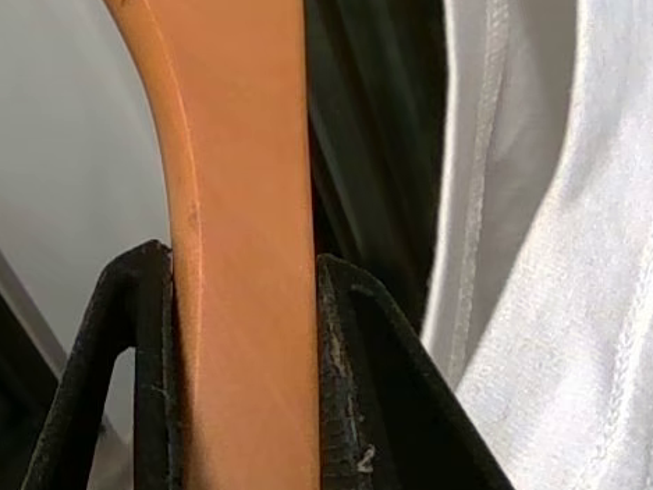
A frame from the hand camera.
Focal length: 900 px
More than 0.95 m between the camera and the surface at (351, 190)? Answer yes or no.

Yes

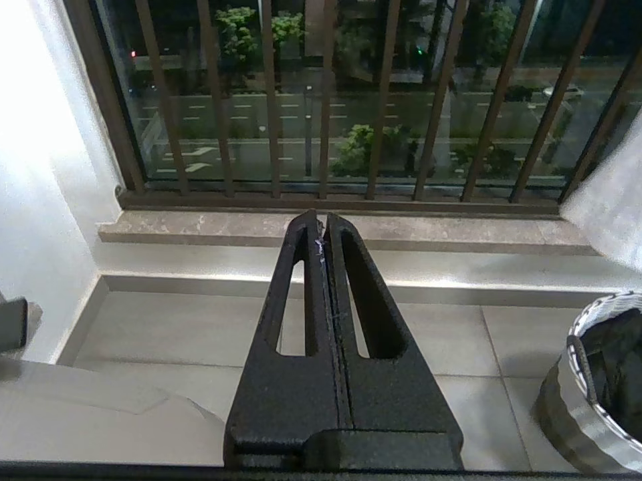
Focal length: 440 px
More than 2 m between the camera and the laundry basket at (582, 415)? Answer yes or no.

No

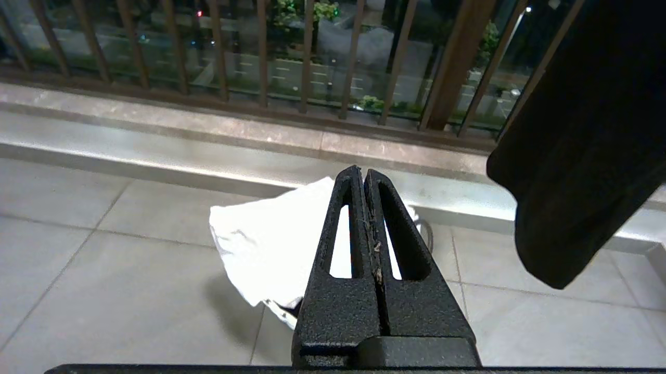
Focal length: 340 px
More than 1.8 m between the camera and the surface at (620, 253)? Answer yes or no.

No

